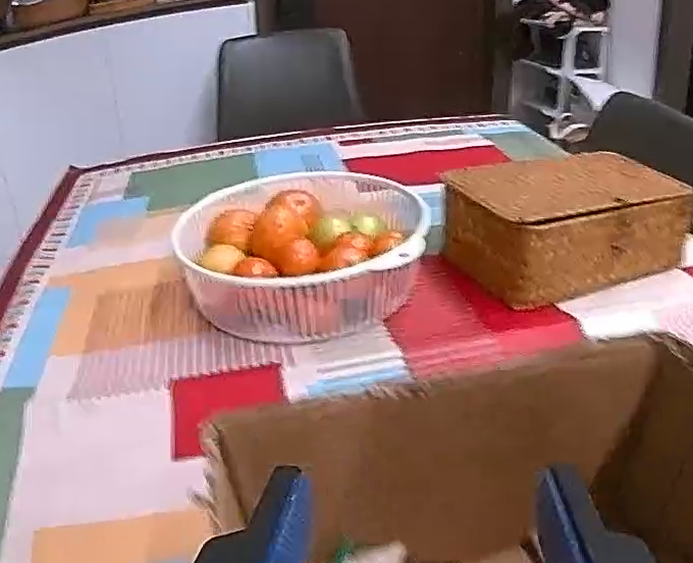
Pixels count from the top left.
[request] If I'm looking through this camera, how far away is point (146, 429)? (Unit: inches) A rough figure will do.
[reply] 19 in.
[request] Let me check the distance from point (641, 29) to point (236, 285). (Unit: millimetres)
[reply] 1892 mm.
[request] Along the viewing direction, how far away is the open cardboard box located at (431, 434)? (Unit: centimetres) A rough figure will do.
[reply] 28 cm.
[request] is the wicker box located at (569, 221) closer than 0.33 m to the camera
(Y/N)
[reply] N.
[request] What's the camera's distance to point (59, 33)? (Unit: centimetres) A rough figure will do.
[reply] 169 cm.
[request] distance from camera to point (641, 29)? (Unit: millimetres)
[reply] 1829 mm.
